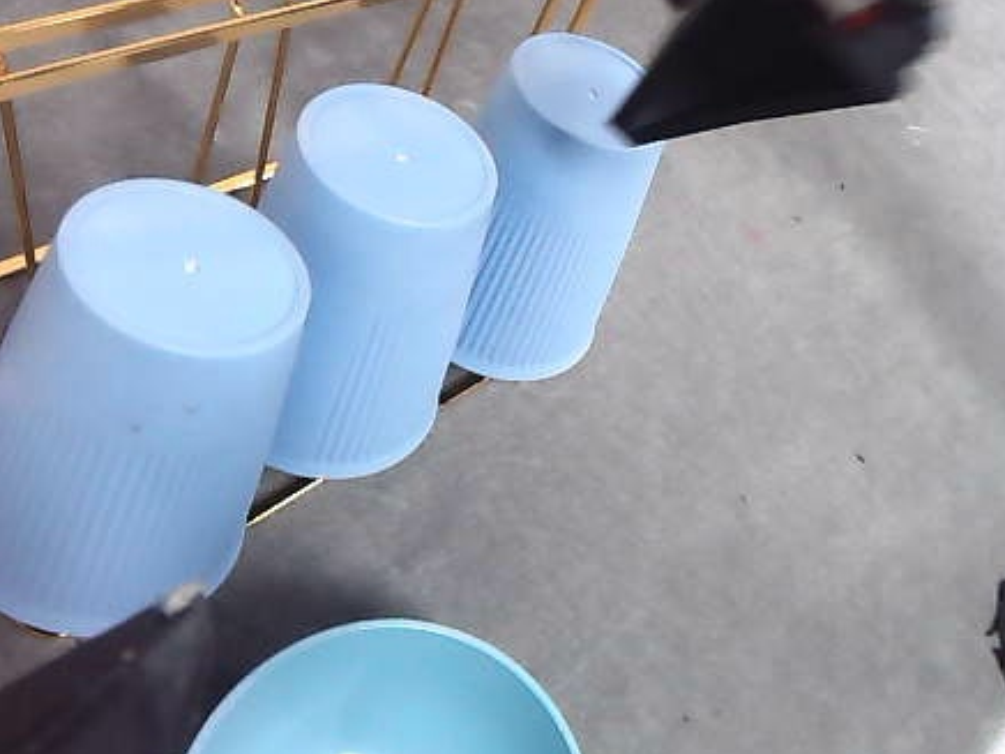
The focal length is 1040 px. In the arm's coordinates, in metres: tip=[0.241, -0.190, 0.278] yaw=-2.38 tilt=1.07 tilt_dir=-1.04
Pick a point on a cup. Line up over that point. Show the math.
Cup: at (97, 483)
Going straight down, the gripper lands: below the picture
Error right in the picture ≈ -0.077 m
Error up in the picture ≈ 0.082 m
Picture right, in the arm's axes = (cos(yaw), sin(yaw)) = (cos(-2.38), sin(-2.38)) = (-0.724, -0.690)
Picture up, in the arm's axes = (-sin(yaw), cos(yaw)) = (0.690, -0.724)
Move = error right * picture right + error up * picture up = -0.077 * (-0.724, -0.690) + 0.082 * (0.690, -0.724) = (0.112, -0.006) m
Target = tip + move = (0.241, -0.190) + (0.112, -0.006) = (0.353, -0.196) m
Distance to move = sqrt(0.112^2 + (-0.006)^2) = 0.112 m
Lined up already (within 0.02 m)? 0.112 >= 0.02, so no
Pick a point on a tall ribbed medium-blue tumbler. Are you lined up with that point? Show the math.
Tall ribbed medium-blue tumbler: at (575, 178)
Going straight down, the gripper lands: below the picture
Error right in the picture ≈ 0.033 m
Error up in the picture ≈ 0.203 m
Picture right, in the arm's axes = (cos(yaw), sin(yaw)) = (cos(-2.38), sin(-2.38)) = (-0.724, -0.690)
Picture up, in the arm's axes = (-sin(yaw), cos(yaw)) = (0.690, -0.724)
Move = error right * picture right + error up * picture up = 0.033 * (-0.724, -0.690) + 0.203 * (0.690, -0.724) = (0.116, -0.170) m
Target = tip + move = (0.241, -0.190) + (0.116, -0.170) = (0.357, -0.360) m
Distance to move = sqrt(0.116^2 + (-0.170)^2) = 0.206 m
Lined up (within 0.02 m)? 0.206 >= 0.02, so no
